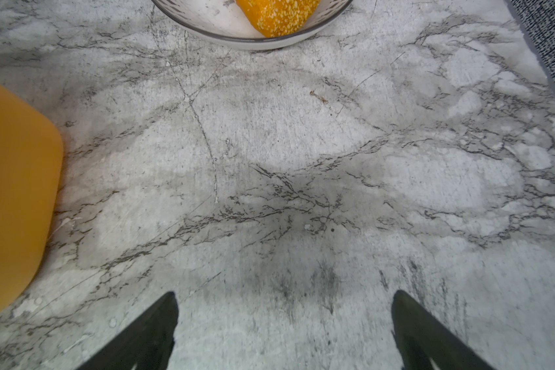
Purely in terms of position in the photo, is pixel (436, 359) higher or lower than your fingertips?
Pixel (436, 359) is lower in the photo.
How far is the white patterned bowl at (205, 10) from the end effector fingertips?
The fingertips are 258 millimeters from the white patterned bowl.
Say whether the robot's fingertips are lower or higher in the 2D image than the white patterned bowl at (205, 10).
The robot's fingertips are lower in the 2D image.
